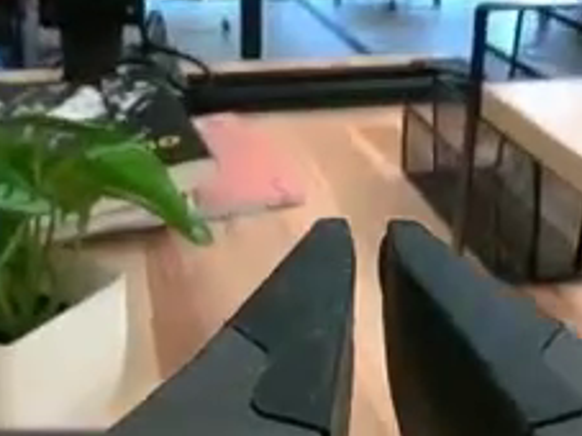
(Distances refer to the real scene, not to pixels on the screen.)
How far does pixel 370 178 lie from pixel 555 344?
565 mm

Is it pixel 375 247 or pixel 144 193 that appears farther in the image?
pixel 375 247

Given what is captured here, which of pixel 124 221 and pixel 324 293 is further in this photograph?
pixel 124 221

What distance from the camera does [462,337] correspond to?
2.91 inches

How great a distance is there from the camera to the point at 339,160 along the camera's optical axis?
66.8 cm

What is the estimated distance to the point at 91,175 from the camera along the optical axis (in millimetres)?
363

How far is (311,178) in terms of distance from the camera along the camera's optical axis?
0.633 m

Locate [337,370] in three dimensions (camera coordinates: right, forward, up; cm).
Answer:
(0.4, 7.0, -1.2)

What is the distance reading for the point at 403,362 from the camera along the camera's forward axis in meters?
0.091

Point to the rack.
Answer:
(503, 150)

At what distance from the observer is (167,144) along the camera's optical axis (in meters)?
0.547

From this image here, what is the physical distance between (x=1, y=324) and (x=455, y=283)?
29.9cm

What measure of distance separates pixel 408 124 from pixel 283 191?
0.365ft

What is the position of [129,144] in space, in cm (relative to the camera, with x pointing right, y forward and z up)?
(-7.3, 37.7, 3.4)

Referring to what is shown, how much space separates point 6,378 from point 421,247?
0.874 feet

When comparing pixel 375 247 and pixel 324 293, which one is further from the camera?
pixel 375 247

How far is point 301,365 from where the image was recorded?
6.9 cm

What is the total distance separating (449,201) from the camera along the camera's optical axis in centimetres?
58.0
